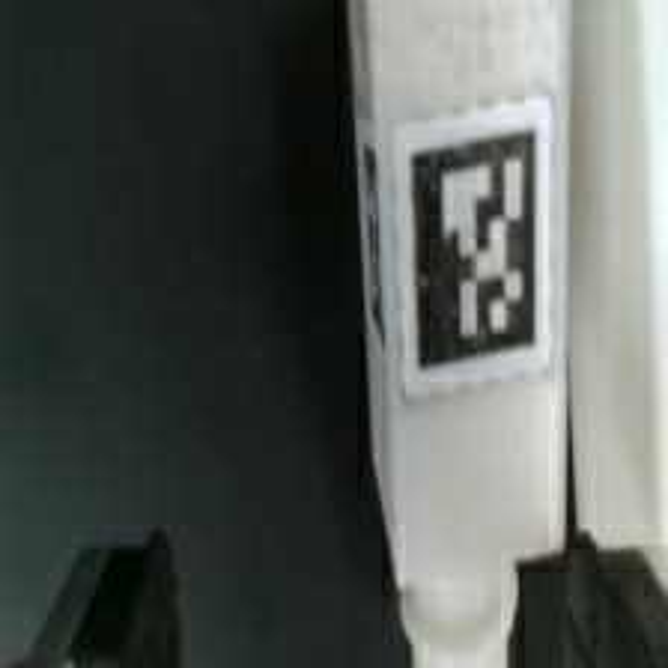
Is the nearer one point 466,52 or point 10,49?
point 466,52

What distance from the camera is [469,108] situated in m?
0.073

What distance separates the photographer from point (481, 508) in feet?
0.274

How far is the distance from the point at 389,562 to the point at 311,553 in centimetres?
1.9

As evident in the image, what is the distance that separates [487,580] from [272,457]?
50mm

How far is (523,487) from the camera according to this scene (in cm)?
8.3

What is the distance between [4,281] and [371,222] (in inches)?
3.11

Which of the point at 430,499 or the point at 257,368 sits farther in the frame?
the point at 257,368

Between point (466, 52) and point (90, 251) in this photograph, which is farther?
point (90, 251)

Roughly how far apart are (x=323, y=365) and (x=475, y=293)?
0.135ft

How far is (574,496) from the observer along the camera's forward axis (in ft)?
0.386

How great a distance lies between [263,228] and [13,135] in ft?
0.169

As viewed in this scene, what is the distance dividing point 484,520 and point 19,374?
99 millimetres

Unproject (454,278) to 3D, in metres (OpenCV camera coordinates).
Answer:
(0.019, -0.005, 0.077)

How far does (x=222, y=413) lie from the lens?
108mm

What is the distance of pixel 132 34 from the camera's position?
0.312 ft

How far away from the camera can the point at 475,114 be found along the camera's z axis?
0.073 m

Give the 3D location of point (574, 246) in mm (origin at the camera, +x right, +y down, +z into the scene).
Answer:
(50, -10, 101)

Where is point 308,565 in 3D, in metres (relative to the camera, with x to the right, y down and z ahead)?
(-0.007, 0.033, 0.116)

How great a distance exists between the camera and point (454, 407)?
8.1 centimetres

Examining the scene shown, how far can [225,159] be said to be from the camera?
0.328ft
